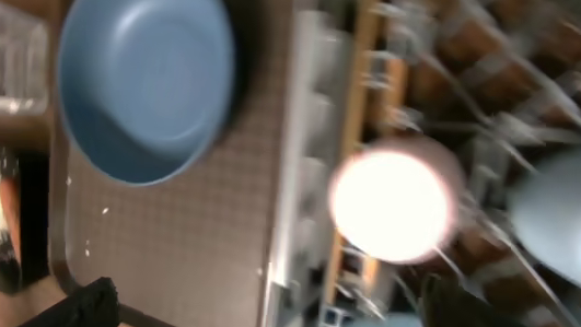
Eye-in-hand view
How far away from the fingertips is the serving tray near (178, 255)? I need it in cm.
About 29.2 centimetres straight-line.

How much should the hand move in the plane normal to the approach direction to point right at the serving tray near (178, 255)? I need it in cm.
Shift 8.9 centimetres to the left and 15.6 centimetres down.

